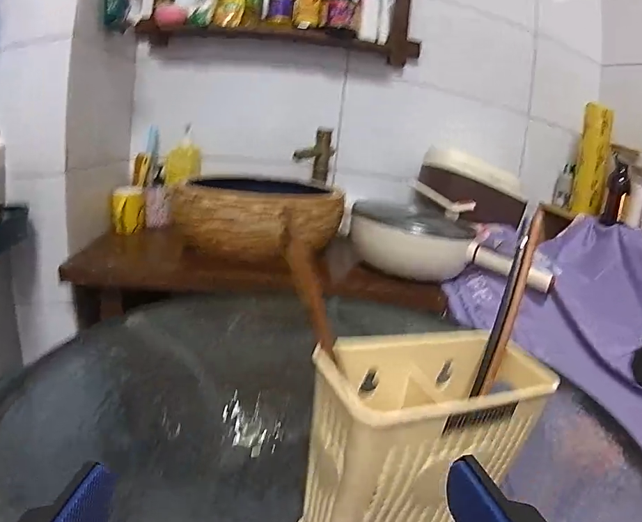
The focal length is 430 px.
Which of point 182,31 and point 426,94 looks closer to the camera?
point 182,31

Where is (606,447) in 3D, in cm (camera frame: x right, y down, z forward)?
(37.1, 21.2, 41.4)

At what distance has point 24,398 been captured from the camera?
0.36 m

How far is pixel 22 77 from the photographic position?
683 mm

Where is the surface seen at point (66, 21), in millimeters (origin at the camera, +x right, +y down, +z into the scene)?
(-493, -525, 666)

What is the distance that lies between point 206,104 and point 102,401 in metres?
0.96

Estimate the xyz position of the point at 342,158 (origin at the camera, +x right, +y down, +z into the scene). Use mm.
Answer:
(66, -299, 1220)

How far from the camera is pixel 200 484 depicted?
1.002ft

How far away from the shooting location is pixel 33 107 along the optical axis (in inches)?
27.86

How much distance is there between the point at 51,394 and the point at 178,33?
101.6cm

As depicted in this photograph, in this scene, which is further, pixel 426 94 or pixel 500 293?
pixel 426 94

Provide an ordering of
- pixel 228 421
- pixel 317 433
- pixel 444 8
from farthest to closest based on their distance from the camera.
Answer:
pixel 444 8 → pixel 228 421 → pixel 317 433

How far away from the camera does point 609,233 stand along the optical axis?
95.2 cm

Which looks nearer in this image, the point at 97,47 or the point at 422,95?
the point at 97,47

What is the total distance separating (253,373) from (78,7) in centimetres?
80.9

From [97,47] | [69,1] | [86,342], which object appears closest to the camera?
[86,342]

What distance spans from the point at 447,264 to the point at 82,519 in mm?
845

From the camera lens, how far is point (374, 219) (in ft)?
2.85

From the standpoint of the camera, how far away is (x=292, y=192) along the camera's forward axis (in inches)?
43.73

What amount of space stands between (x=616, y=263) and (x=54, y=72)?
1.34 m

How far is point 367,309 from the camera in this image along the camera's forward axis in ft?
2.40

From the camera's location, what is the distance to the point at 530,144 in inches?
49.25

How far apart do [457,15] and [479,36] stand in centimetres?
9.3
